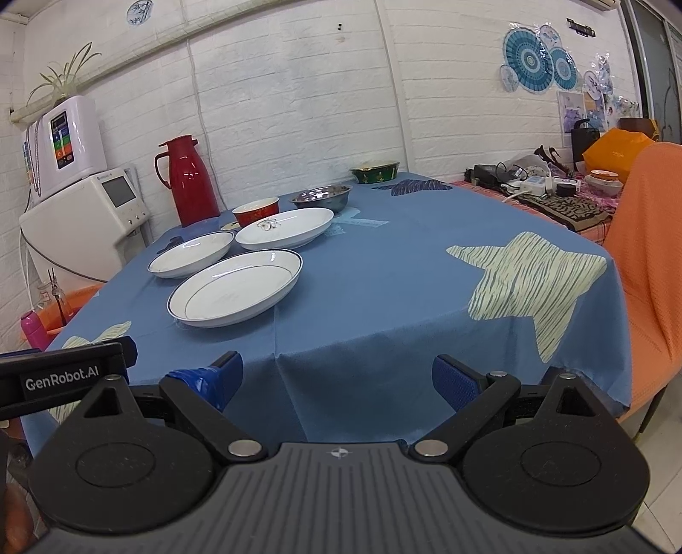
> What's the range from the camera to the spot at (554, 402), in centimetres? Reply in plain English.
From the lens, the spot at (554, 402) is about 6.6 centimetres away.
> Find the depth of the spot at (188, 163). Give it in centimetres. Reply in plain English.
Looking through the camera, the spot at (188, 163) is about 87.5 centimetres away.
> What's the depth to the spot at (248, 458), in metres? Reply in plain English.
Relative to the camera, the spot at (248, 458) sits at a depth of 0.053 metres.
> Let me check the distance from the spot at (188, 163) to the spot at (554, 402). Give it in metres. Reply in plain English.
Straight-line distance, the spot at (188, 163) to the spot at (554, 402): 1.047 metres.
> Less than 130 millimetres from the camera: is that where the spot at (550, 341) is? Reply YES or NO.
NO
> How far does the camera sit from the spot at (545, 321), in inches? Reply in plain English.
Measured from the camera, the spot at (545, 321) is 11.8 inches away.
